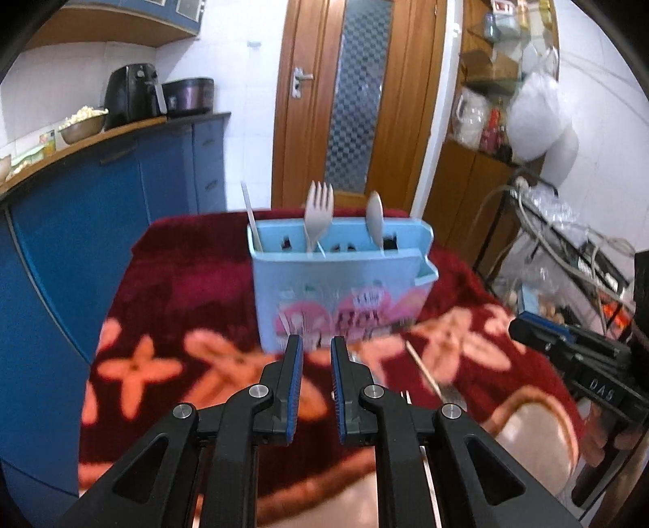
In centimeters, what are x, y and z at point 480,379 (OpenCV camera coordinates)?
(18.2, 11.5, 22.3)

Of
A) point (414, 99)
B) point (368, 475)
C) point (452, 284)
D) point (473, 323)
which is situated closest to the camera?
point (368, 475)

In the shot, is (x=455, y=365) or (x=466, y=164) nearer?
(x=455, y=365)

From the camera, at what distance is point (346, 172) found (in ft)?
4.459

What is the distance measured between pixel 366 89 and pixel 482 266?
106.0cm

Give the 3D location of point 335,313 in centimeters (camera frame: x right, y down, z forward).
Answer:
(1.4, 3.2, 22.5)

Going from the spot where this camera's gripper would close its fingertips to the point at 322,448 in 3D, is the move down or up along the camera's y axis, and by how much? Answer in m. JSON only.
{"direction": "down", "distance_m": 0.102}

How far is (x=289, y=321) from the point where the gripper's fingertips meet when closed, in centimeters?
9.3

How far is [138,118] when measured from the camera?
62.9 cm

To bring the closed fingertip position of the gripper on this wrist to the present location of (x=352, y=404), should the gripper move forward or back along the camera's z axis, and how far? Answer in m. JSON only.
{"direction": "back", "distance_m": 0.057}

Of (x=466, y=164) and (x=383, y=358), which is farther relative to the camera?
(x=466, y=164)

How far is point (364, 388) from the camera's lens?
0.079 metres

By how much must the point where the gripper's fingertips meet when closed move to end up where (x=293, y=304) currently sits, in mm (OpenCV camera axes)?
(-21, -13, 77)

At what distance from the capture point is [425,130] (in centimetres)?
115.6

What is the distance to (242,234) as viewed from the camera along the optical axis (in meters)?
0.407

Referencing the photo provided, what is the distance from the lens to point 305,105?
110.8 cm

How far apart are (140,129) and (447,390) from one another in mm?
911

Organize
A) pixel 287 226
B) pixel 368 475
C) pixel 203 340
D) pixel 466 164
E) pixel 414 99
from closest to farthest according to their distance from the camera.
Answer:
pixel 368 475
pixel 287 226
pixel 203 340
pixel 466 164
pixel 414 99

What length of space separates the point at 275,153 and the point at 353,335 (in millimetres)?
1302

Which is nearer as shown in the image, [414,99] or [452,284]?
[452,284]

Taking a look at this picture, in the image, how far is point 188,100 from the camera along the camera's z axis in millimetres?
845

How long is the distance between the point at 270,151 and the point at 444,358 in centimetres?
137.5

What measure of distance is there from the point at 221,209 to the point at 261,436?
151.9 centimetres

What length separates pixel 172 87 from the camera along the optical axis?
0.766 m

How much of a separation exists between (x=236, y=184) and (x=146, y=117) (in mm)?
755

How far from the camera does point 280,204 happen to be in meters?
1.473

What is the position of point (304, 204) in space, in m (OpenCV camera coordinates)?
(-0.090, -0.444, 1.475)
